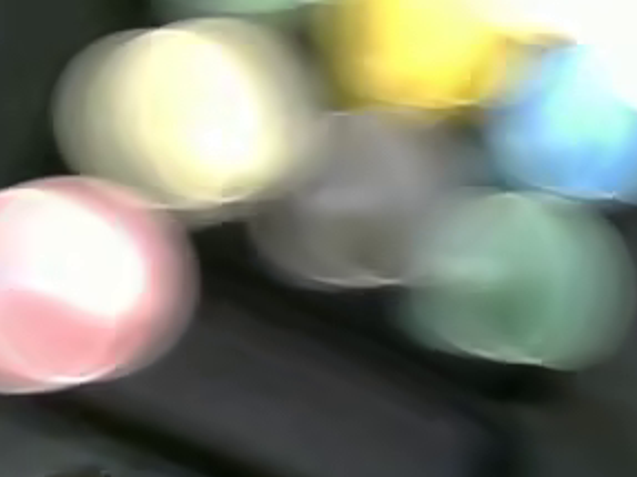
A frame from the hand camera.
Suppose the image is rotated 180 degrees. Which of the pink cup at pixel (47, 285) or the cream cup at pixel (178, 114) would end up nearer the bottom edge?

the cream cup

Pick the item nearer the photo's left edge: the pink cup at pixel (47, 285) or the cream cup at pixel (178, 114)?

the pink cup

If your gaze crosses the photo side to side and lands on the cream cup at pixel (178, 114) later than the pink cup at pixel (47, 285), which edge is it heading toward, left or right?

right

